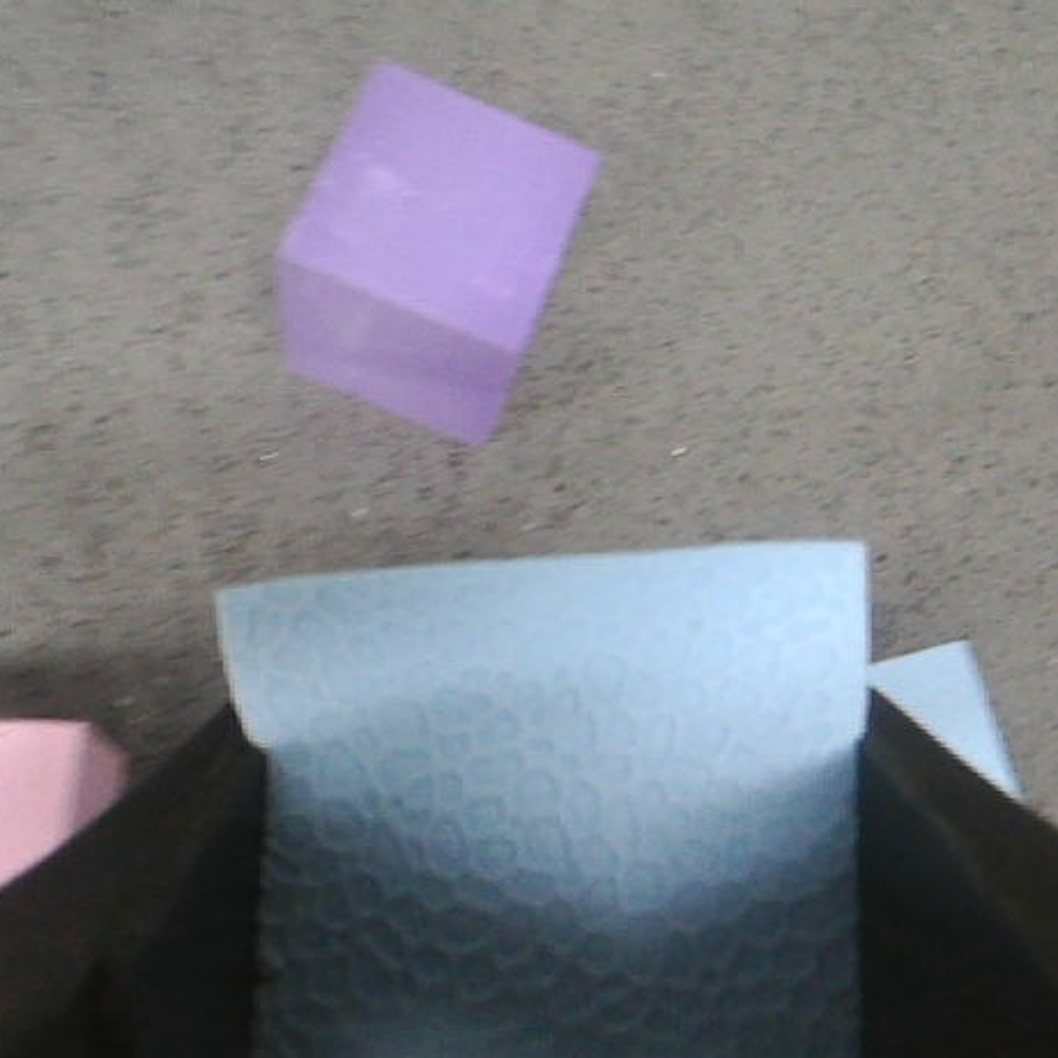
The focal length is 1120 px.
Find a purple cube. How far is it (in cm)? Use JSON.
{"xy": [424, 242], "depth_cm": 26.0}
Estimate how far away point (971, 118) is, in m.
0.390
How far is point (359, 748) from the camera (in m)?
0.100
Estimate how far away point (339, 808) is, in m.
0.100
